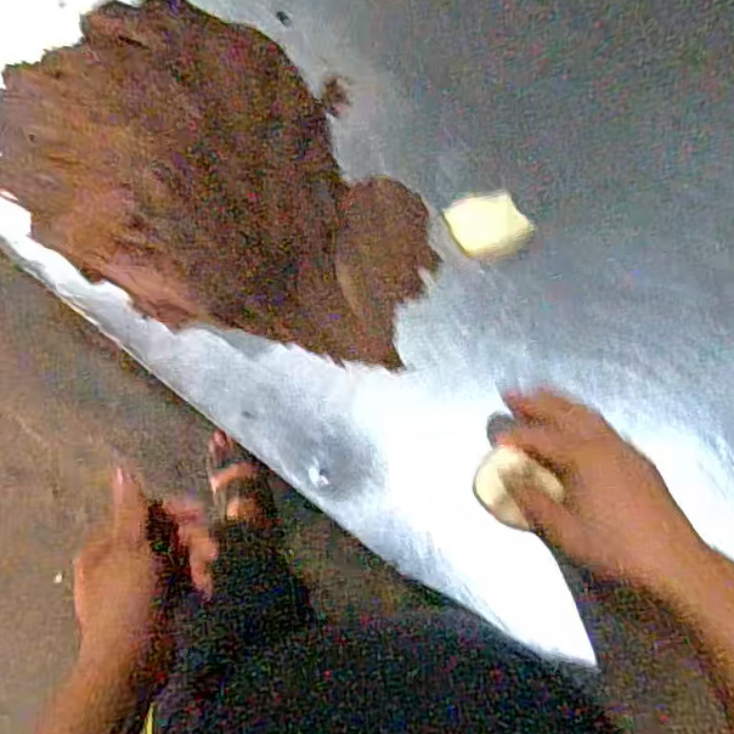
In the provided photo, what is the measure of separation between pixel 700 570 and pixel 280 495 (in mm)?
290

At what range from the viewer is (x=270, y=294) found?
1.671 feet

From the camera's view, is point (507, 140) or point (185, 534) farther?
point (507, 140)

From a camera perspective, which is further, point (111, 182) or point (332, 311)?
point (332, 311)

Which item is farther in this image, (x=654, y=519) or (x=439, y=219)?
(x=439, y=219)

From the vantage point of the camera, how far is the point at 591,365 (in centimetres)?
52.9

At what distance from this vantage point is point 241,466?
0.518 metres

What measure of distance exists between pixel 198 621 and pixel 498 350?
0.292 metres

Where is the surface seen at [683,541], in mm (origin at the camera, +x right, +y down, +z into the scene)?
(190, 104, 403)

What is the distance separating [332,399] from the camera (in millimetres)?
525

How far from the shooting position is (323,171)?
532 mm

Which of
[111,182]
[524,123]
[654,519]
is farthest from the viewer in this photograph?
[524,123]

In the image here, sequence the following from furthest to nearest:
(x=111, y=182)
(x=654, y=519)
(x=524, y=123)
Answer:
(x=524, y=123) → (x=111, y=182) → (x=654, y=519)

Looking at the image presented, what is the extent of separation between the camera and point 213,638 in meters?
0.454

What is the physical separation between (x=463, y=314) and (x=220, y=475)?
223mm

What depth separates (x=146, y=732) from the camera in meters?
0.412

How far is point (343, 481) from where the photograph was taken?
0.519 m

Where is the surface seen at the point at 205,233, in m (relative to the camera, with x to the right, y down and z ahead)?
(-0.113, -0.094, 0.481)

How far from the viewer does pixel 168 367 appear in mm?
524

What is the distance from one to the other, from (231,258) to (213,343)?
7.3 cm

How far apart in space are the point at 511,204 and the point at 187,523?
1.108 feet

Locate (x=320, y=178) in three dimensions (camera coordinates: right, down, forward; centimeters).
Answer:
(-3.6, -14.7, 53.0)

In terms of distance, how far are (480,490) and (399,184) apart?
0.822 feet
